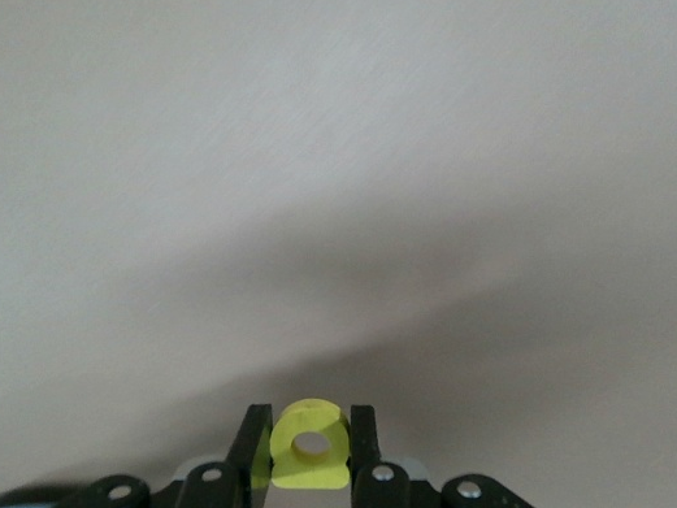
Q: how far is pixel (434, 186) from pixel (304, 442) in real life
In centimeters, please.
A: Straight line: 11.1 centimeters.
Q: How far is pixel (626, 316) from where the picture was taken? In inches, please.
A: That's 8.4 inches.
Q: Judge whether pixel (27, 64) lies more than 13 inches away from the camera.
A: No.
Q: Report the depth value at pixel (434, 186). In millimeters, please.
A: About 207 millimeters.
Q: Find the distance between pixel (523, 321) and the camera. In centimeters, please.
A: Pixel (523, 321) sits about 21.5 centimeters away.
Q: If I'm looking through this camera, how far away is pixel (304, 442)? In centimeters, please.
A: The camera is 16.7 centimeters from pixel (304, 442).
